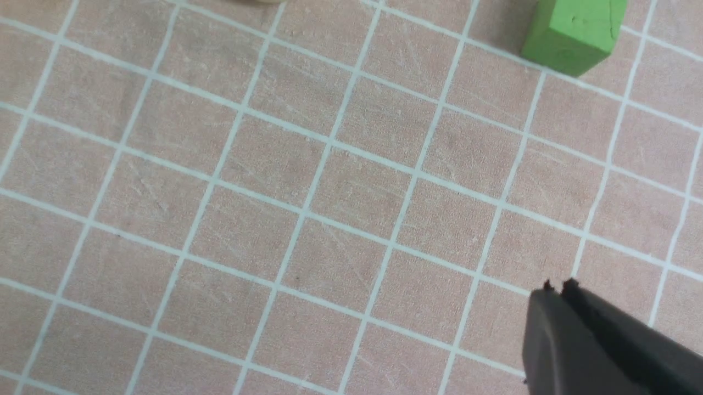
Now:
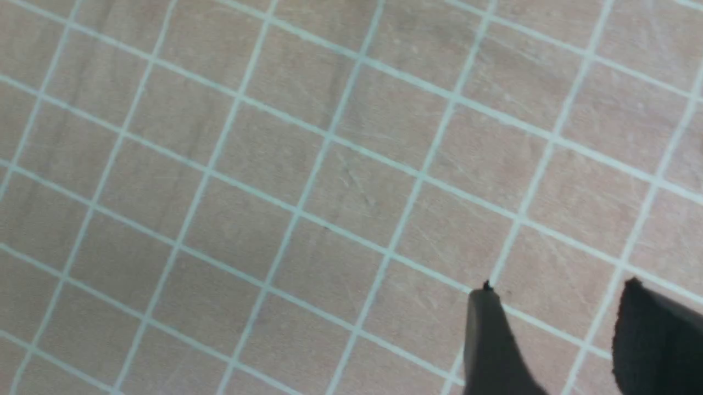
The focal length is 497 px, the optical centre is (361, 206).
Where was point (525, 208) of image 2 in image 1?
[309, 203]
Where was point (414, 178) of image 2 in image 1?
[206, 182]
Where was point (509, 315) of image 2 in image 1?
[298, 298]
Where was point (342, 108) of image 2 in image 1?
[134, 120]
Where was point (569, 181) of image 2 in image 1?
[345, 177]
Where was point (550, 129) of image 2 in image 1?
[327, 134]
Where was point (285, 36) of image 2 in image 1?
[76, 56]
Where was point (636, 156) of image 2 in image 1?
[399, 153]
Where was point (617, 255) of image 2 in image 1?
[387, 237]
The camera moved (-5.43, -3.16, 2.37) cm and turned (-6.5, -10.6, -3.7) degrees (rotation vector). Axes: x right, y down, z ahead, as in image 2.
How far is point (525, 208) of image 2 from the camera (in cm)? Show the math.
Same point in image 1: (309, 203)
Lens distortion: small
With the camera's turn undone = (309, 203) rotated by (6.5, 10.6, 3.7) degrees = (403, 146)
Disparity in x = 403 - 525 = -122 px
Pixels from centre = 403 - 361 = 42 px
Depth = (focal length * move right - pixels from centre * move ahead) / disparity = (497 * (-5.43) - 42 * 2.37) / (-122) = (-2698.71 - 99.54) / (-122) = -2798.25 / (-122) = 22.9 cm
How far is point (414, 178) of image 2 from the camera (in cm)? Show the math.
Same point in image 1: (206, 182)
Lens distortion: small
With the camera's turn undone = (206, 182) rotated by (6.5, 10.6, 3.7) degrees = (305, 120)
Disparity in x = 305 - 414 = -109 px
Pixels from centre = 305 - 361 = -56 px
Depth = (focal length * move right - pixels from centre * move ahead) / disparity = (497 * (-5.43) - (-56) * 2.37) / (-109) = (-2698.71 - (-132.72)) / (-109) = -2565.99 / (-109) = 23.5 cm
